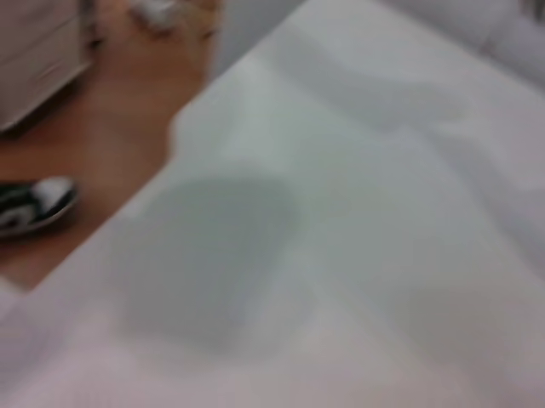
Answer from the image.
> Estimate depth: the white table near (383,212). Tell me briefly.
Around 43.2 cm.
> does the spot at (295,277) sit closer to the lens than the wooden floor near (110,110) does
(yes/no)
yes
> Say the depth of the spot at (146,162). Tell me briefly.
Roughly 123.0 cm.
> how far is it the wooden floor near (110,110) to the white table near (383,212)
Tell me briefly.
Best guess: 104.4 cm.
